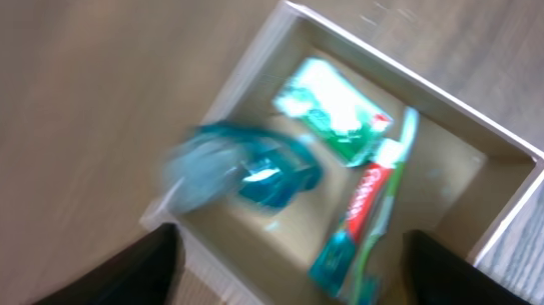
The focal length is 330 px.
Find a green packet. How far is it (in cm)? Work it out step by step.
Position in the image: (318, 98)
Opposite edges: (291, 76), (374, 144)
Span in pixels = √((374 - 291)² + (144 - 76)²) = 107 px
True span ≈ 9.5 cm
Distance = focal length · true span / span in pixels = 330 · 9.5 / 107 = 29.3 cm
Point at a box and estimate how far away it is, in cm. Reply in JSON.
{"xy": [476, 170], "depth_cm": 27.2}
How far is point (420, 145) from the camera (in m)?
0.285
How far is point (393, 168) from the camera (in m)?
0.282
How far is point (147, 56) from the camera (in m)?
0.363
